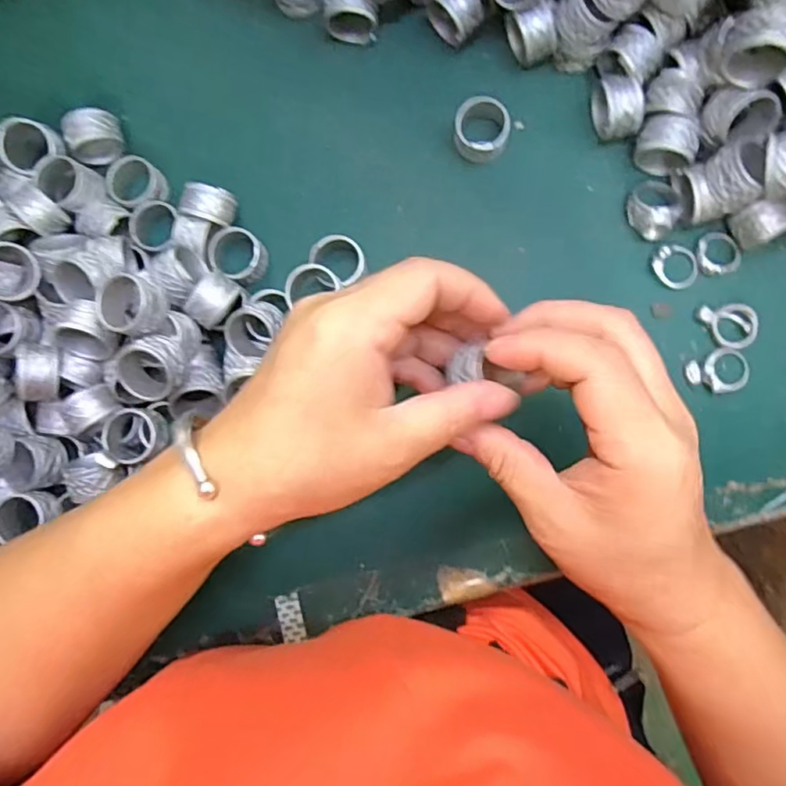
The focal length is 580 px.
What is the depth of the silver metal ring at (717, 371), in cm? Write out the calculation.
Edges: (683, 371), (750, 371)
True span ≈ 3.4 cm
Span in pixels = 750 - 683 = 67 px
Depth = focal length × true span / span in pixels = 580 × 3.4 / 67 = 29.4 cm
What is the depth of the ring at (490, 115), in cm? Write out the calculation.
Edges: (481, 95), (481, 163)
True span ≈ 3.6 cm
Span in pixels = 163 - 95 = 68 px
Depth = focal length × true span / span in pixels = 580 × 3.6 / 68 = 30.7 cm
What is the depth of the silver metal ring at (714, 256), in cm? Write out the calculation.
Edges: (695, 253), (741, 253)
True span ≈ 2.3 cm
Span in pixels = 741 - 695 = 46 px
Depth = focal length × true span / span in pixels = 580 × 2.3 / 46 = 29.0 cm
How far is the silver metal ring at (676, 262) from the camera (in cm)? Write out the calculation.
Edges: (649, 267), (698, 267)
True span ≈ 2.5 cm
Span in pixels = 698 - 649 = 49 px
Depth = focal length × true span / span in pixels = 580 × 2.5 / 49 = 29.6 cm
